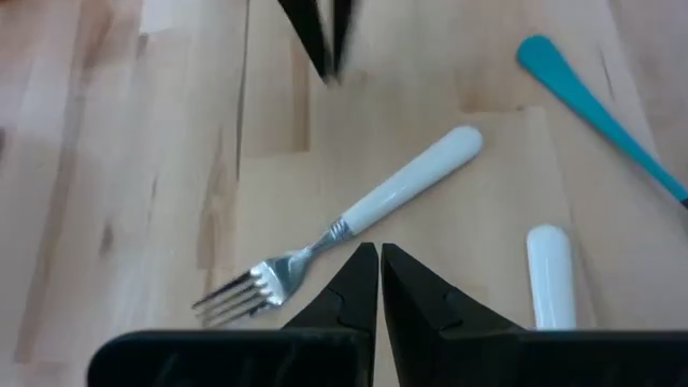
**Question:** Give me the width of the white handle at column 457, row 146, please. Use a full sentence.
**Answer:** In reality, the white handle at column 457, row 146 is 1.5cm wide.

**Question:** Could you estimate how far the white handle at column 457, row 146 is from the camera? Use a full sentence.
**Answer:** The distance from the camera to the white handle at column 457, row 146 is 18.3cm.

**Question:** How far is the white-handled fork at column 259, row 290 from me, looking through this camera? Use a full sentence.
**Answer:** From where the picture was taken, the white-handled fork at column 259, row 290 is about 18.5cm away.

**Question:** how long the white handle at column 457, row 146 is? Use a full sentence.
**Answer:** At full length, the white handle at column 457, row 146 measures close to 8.5cm.

